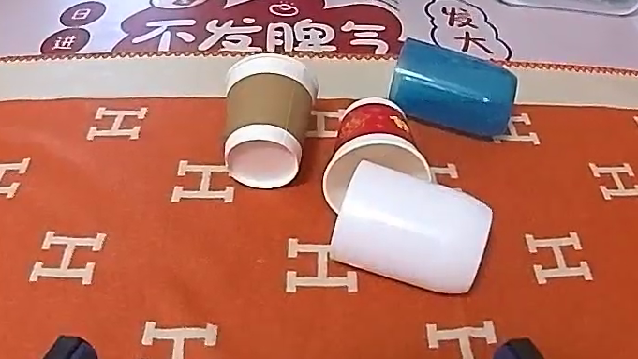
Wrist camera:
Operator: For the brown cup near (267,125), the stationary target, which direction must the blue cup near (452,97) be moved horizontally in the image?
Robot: left
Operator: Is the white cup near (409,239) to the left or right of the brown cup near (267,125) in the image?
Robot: right
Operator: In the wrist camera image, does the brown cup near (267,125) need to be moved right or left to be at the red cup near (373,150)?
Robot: right
